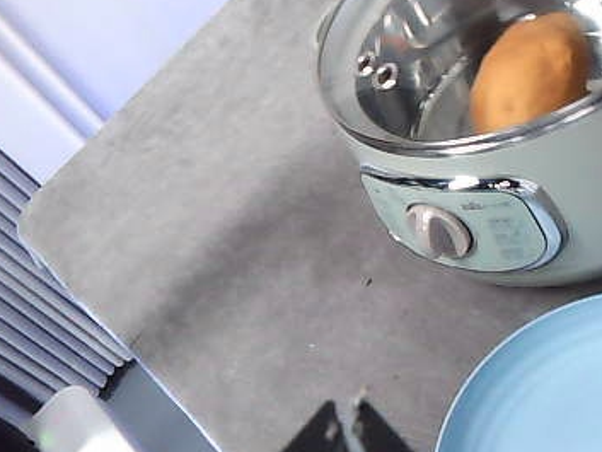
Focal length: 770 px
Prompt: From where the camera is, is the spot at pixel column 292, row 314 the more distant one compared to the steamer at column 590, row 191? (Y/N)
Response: Y

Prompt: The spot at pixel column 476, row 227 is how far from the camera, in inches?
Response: 15.6 inches, roughly.

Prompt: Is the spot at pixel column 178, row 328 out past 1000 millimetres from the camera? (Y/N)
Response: N

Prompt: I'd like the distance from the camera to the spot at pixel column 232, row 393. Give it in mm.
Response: About 536 millimetres from the camera.

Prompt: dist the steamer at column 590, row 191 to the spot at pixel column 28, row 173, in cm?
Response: roughly 135.6 centimetres

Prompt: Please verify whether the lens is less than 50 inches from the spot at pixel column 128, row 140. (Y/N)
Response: Y

